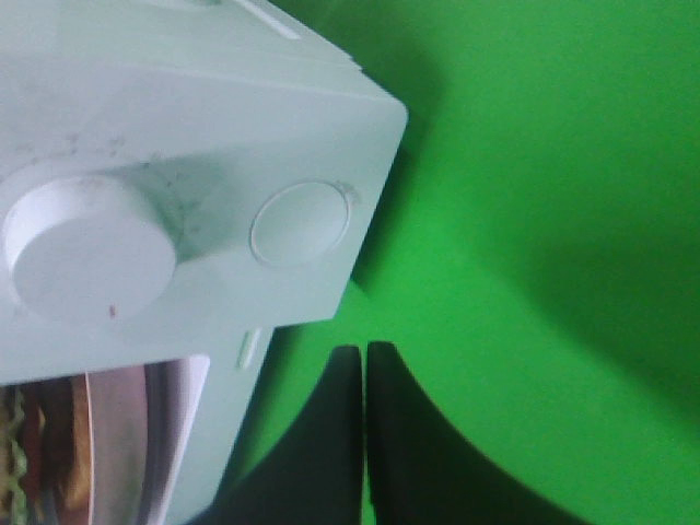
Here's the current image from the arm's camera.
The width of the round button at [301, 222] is three centimetres.
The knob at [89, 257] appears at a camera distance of twelve centimetres.
